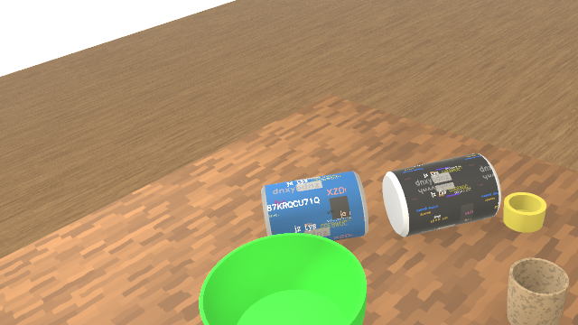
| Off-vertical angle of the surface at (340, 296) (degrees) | 28 |
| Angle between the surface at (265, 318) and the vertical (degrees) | 90 |
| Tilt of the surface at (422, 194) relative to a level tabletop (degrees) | 46 |
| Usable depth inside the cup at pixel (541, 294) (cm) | 5 |
